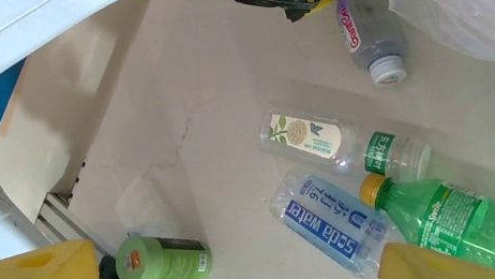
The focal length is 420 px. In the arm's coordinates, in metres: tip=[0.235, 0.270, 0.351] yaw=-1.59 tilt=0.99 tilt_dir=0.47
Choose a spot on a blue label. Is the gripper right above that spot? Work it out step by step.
Blue label: pixel (338, 240)
Where the gripper would land: (470, 269)
Offset right in the image ≈ -0.092 m
Offset up in the image ≈ 0.023 m
Image right, in the arm's axes = (cos(yaw), sin(yaw)) = (cos(-1.59), sin(-1.59)) = (-0.019, -1.000)
Image up, in the arm's axes = (-sin(yaw), cos(yaw)) = (1.000, -0.019)
Move = offset right × image right + offset up × image up = -0.092 × (-0.019, -1.000) + 0.023 × (1.000, -0.019) = (0.025, 0.092) m
Goal = tip + move = (0.235, 0.270) + (0.025, 0.092) = (0.260, 0.362) m
Distance to move = √(0.025² + 0.092²) = 0.095 m
Lined up (within 0.02 m)? 0.095 ≥ 0.02, so no
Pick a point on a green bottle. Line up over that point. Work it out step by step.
Green bottle: pixel (440, 216)
Where the gripper would land: (470, 269)
Offset right in the image ≈ -0.006 m
Offset up in the image ≈ 0.039 m
Image right, in the arm's axes = (cos(yaw), sin(yaw)) = (cos(-1.59), sin(-1.59)) = (-0.019, -1.000)
Image up, in the arm's axes = (-sin(yaw), cos(yaw)) = (1.000, -0.019)
Move = offset right × image right + offset up × image up = -0.006 × (-0.019, -1.000) + 0.039 × (1.000, -0.019) = (0.039, 0.005) m
Goal = tip + move = (0.235, 0.270) + (0.039, 0.005) = (0.274, 0.275) m
Distance to move = √(0.039² + 0.005²) = 0.039 m
Lined up already (within 0.02 m)? 0.039 ≥ 0.02, so no
